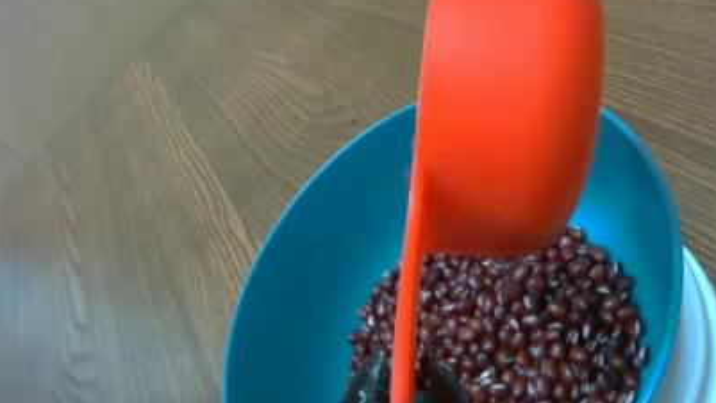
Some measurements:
Question: How far does point <609, 122> lie from the point of view of this shot? Report lengths in metres.
Answer: Around 0.177 m.

Question: how far is point <634, 271> from point <461, 179> in real life
Report lengths in metres.
Answer: I get 0.142 m.

Question: Of the two, point <436, 173> and point <41, 20>, which is closest to the camera?
Answer: That would be point <436, 173>.

